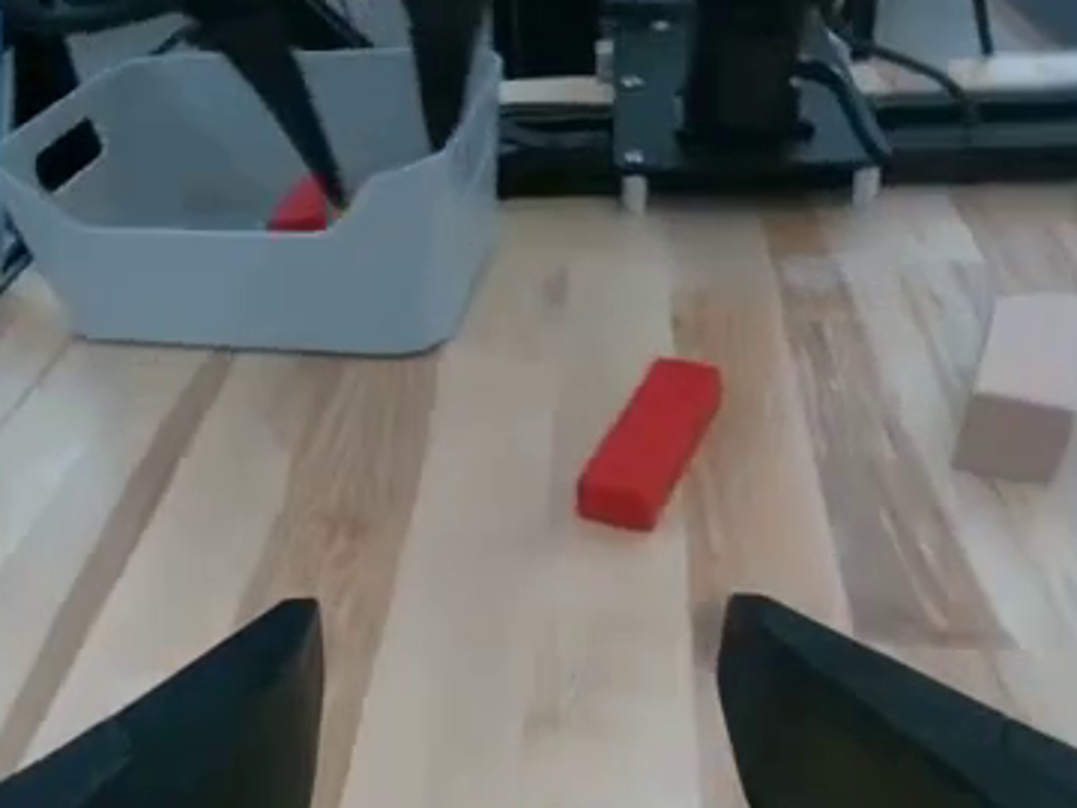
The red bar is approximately 2.7 cm in width.
